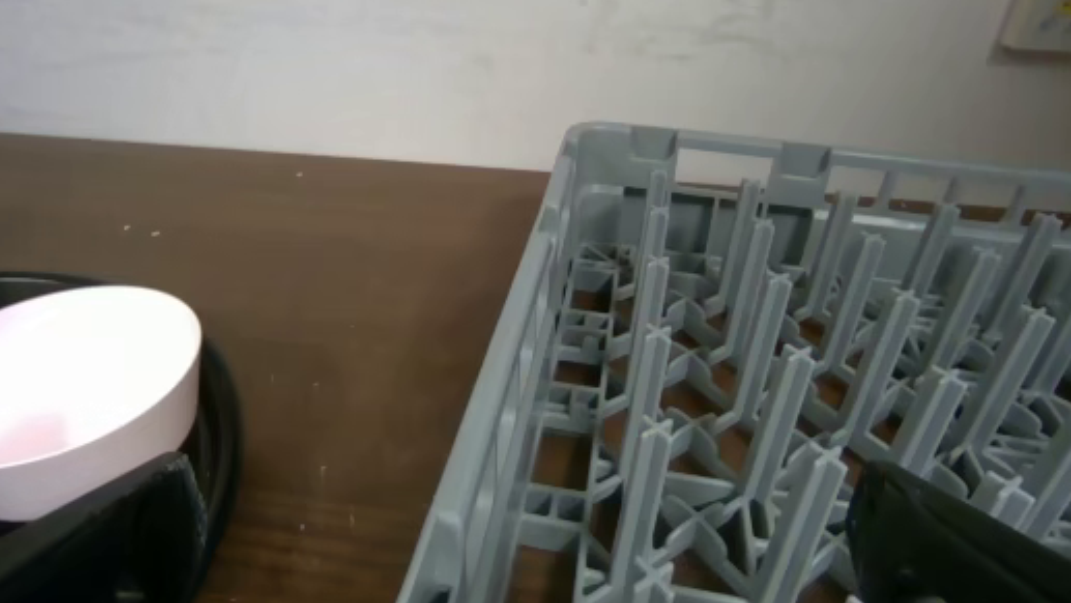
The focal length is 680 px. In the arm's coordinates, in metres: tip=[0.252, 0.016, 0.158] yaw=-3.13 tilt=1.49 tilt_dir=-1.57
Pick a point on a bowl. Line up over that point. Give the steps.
Bowl: pixel (46, 394)
Going straight down, the gripper lands: below the picture
Offset right in the picture ≈ -0.230 m
Offset up in the picture ≈ 0.188 m
Picture right, in the arm's axes = (cos(yaw), sin(yaw)) = (cos(-3.13), sin(-3.13)) = (-1.000, -0.012)
Picture up, in the arm's axes = (-sin(yaw), cos(yaw)) = (0.012, -1.000)
Move = offset right × picture right + offset up × picture up = -0.230 × (-1.000, -0.012) + 0.188 × (0.012, -1.000) = (0.232, -0.185) m
Target = tip + move = (0.252, 0.016) + (0.232, -0.185) = (0.484, -0.169) m
Distance to move = √(0.232² + (-0.185)²) = 0.297 m
Lined up before moving (within 0.02 m)? 0.297 ≥ 0.02, so no
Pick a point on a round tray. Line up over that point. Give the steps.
Round tray: pixel (224, 421)
Going straight down, the gripper lands: below the picture
Offset right in the picture ≈ -0.128 m
Offset up in the picture ≈ 0.161 m
Picture right, in the arm's axes = (cos(yaw), sin(yaw)) = (cos(-3.13), sin(-3.13)) = (-1.000, -0.012)
Picture up, in the arm's axes = (-sin(yaw), cos(yaw)) = (0.012, -1.000)
Move = offset right × picture right + offset up × picture up = -0.128 × (-1.000, -0.012) + 0.161 × (0.012, -1.000) = (0.130, -0.159) m
Target = tip + move = (0.252, 0.016) + (0.130, -0.159) = (0.382, -0.143) m
Distance to move = √(0.130² + (-0.159)²) = 0.205 m
Lined up before moving (within 0.02 m)? 0.205 ≥ 0.02, so no
